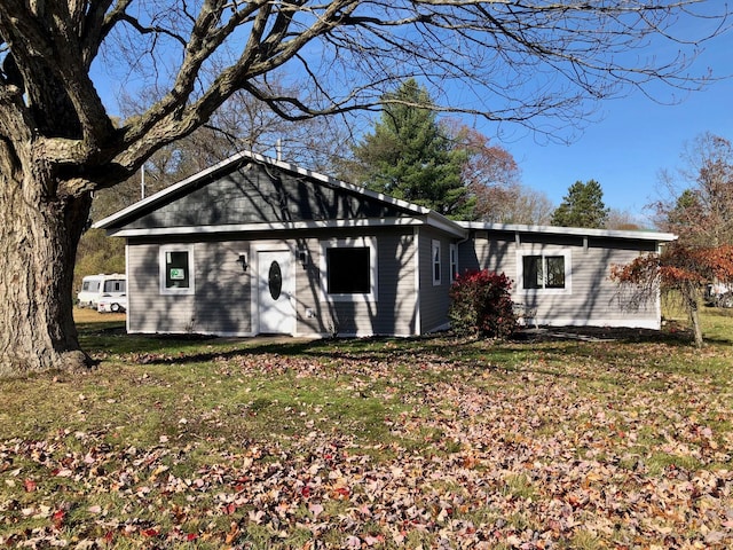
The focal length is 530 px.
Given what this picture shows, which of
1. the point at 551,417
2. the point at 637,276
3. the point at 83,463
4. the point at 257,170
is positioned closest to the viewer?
the point at 83,463

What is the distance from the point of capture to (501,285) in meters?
12.4

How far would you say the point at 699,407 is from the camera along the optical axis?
638 centimetres

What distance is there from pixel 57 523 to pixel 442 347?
26.8 feet

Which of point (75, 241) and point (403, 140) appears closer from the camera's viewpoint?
point (75, 241)

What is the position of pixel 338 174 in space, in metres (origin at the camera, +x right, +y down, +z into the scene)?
(-1.41, -5.05, 26.89)

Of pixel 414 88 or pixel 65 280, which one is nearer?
pixel 65 280

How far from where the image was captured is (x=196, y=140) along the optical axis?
68.5 ft

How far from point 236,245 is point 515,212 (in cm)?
3418

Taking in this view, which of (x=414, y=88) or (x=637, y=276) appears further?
(x=637, y=276)

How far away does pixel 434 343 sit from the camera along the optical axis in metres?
11.6

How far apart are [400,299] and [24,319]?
25.5 ft

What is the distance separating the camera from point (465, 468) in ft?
15.0

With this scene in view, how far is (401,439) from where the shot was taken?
207 inches

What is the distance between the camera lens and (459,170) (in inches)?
1277

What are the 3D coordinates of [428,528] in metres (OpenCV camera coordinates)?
(0.42, 1.70, 3.58)

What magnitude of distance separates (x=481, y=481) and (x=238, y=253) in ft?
34.9

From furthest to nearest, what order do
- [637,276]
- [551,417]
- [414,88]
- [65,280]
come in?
[637,276], [414,88], [65,280], [551,417]

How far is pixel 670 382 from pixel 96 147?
8.38 meters

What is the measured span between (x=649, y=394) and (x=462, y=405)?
2608 mm

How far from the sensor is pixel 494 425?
569 centimetres

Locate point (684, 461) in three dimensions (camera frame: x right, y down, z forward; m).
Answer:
(2.79, 1.64, 4.69)

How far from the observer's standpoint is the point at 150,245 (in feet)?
47.8
